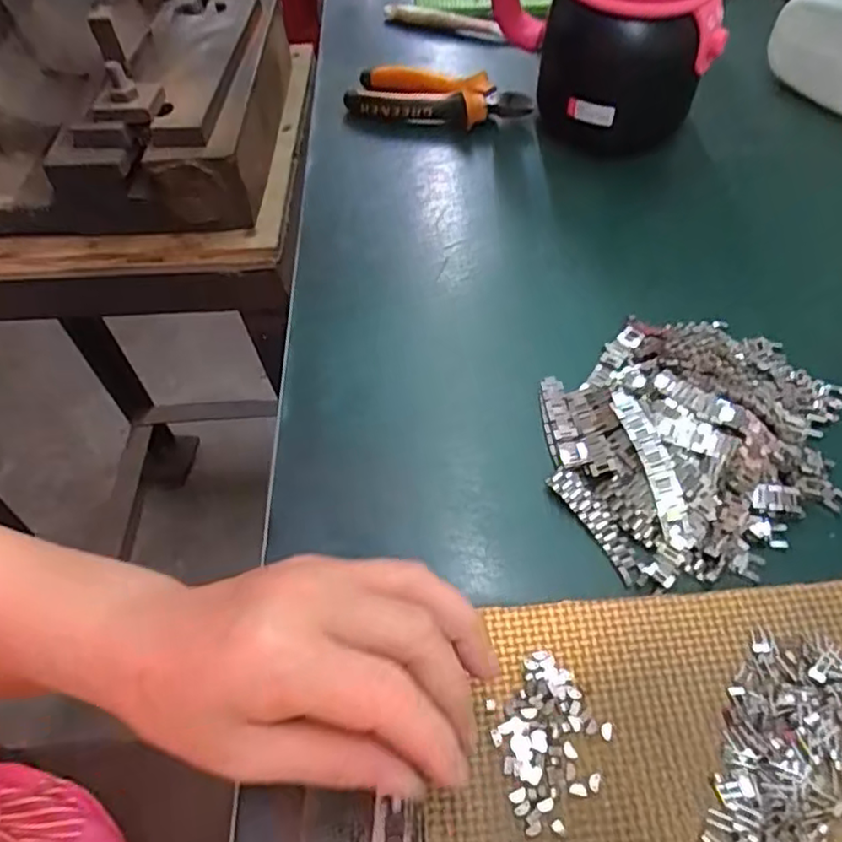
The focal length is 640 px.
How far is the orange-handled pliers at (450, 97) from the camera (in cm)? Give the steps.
Edges: (345, 92), (534, 107)
True span across the line of sight ≈ 15.7 cm
Span in the image = √((534 - 345)² + (107 - 92)²) = 190 px
Distance = focal length · true span / span in the image = 640 · 15.7 / 190 = 52.9 cm
